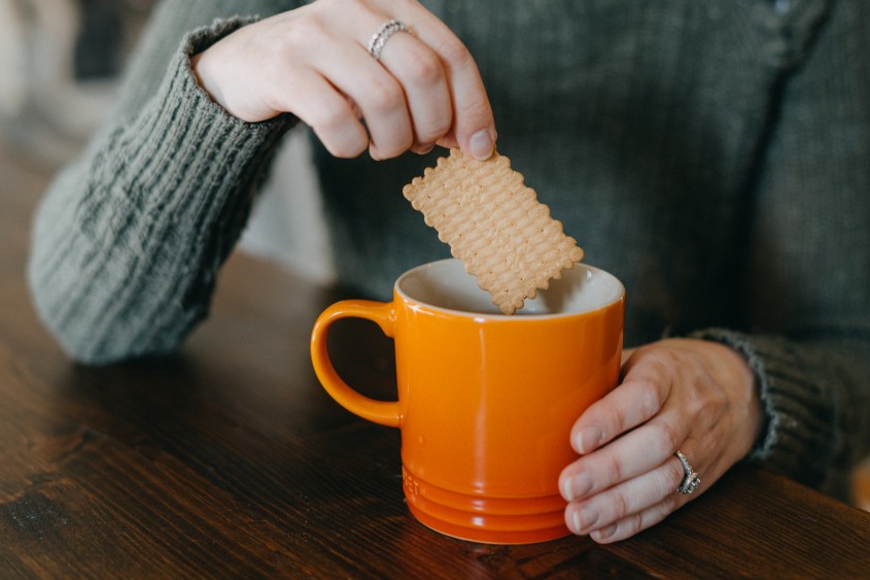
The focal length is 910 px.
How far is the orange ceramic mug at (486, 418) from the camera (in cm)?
48.2
